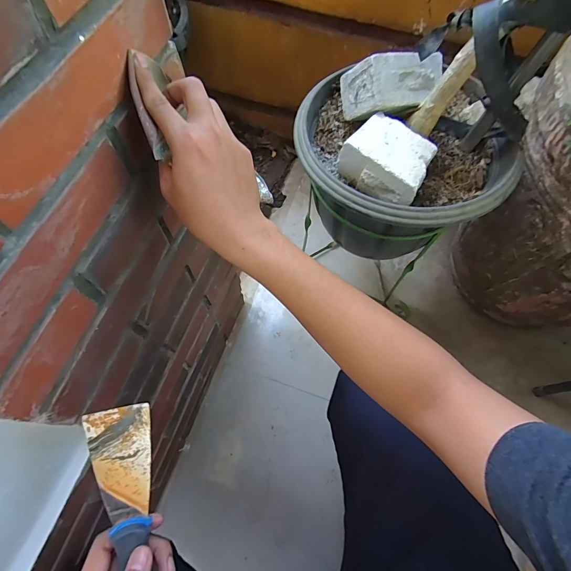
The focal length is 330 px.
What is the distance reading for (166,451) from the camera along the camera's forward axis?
2.276ft

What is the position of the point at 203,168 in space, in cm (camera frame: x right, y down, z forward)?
(-6.8, -9.7, 27.6)

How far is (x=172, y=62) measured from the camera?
0.338 metres

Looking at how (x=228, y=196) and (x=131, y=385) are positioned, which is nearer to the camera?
(x=228, y=196)

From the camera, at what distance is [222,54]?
40.14 inches

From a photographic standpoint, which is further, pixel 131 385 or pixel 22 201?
pixel 131 385

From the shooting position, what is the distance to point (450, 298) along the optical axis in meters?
0.971

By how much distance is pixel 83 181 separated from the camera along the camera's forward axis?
0.277 meters

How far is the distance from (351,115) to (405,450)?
20.81 inches

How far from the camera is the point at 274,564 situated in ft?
2.301

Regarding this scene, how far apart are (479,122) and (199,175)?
50.6 centimetres

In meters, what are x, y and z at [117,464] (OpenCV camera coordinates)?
(-0.137, 0.146, 0.271)

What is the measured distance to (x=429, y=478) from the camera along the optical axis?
16.35 inches

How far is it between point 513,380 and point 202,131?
959mm

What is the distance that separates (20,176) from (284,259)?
20.2 cm

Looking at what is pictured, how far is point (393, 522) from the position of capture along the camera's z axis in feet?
1.378

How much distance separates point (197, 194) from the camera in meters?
0.278

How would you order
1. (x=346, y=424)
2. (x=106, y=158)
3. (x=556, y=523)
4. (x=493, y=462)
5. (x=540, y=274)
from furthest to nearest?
(x=540, y=274), (x=346, y=424), (x=106, y=158), (x=493, y=462), (x=556, y=523)

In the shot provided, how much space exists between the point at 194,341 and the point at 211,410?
10.40 inches

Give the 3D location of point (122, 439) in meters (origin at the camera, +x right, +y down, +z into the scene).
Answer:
(-0.134, 0.126, 0.272)

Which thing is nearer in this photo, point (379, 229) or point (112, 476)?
point (112, 476)

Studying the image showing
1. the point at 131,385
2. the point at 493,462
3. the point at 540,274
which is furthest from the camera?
the point at 540,274

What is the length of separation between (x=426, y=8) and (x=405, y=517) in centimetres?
101.2
